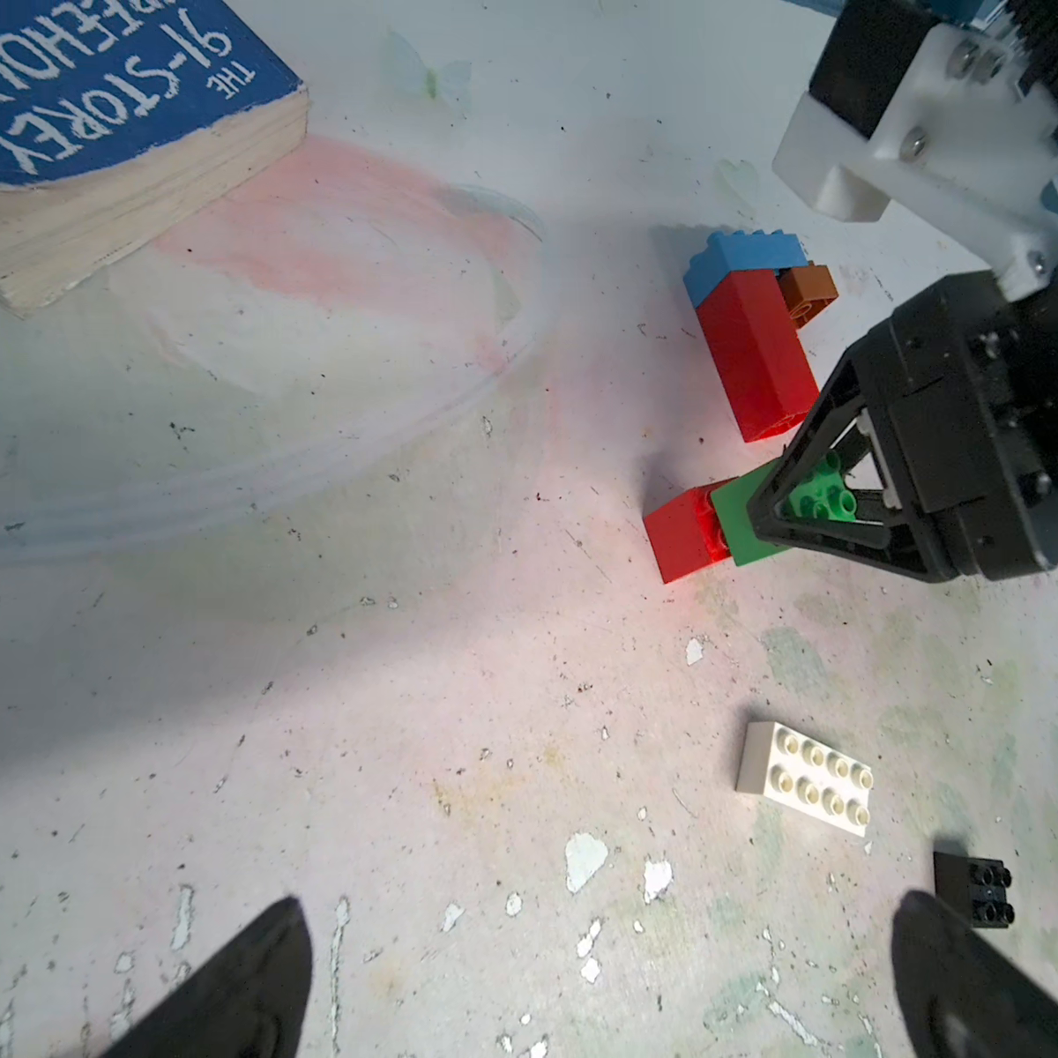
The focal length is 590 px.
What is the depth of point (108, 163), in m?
0.182
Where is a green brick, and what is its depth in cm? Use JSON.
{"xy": [741, 530], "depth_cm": 24.0}
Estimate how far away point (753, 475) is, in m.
0.228
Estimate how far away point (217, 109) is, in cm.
20.7
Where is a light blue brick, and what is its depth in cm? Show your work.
Location: (748, 257)
Endpoints: (684, 278), (793, 235)
Apparent size = √((793 - 684)² + (278 - 235)²) = 117 px
Actual size ≈ 6.5 cm
Distance = focal length · actual size / apparent size = 590 · 6.5 / 117 = 32.8 cm
